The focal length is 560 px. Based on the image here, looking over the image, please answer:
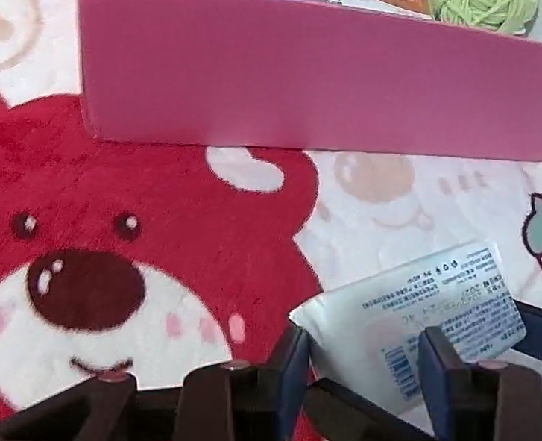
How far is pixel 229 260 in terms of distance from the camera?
0.263 meters

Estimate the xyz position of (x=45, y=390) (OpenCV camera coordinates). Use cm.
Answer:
(-9.8, 7.1, 21.6)

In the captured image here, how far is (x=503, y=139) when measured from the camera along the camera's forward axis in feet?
0.994

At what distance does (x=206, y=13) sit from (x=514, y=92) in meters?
0.160

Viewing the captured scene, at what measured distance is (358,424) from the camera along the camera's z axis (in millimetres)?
129

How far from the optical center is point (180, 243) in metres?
0.259

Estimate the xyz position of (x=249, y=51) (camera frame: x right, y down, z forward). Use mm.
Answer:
(-10, -68, 220)

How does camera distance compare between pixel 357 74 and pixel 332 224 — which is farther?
pixel 332 224

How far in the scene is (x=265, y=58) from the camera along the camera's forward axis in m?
0.226

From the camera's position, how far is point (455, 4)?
32.0cm

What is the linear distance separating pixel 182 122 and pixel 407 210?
0.421 feet

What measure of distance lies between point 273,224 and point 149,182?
2.55 inches

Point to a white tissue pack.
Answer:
[422, 313]

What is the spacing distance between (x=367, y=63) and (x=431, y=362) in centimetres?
14.7

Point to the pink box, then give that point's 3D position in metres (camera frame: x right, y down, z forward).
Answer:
[355, 79], at (0.037, -0.064, 0.243)

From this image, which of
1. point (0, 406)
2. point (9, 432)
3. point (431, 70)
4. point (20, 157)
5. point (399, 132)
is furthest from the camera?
point (399, 132)

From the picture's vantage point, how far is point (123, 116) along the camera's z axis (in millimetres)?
256

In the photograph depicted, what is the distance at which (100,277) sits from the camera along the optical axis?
0.243m
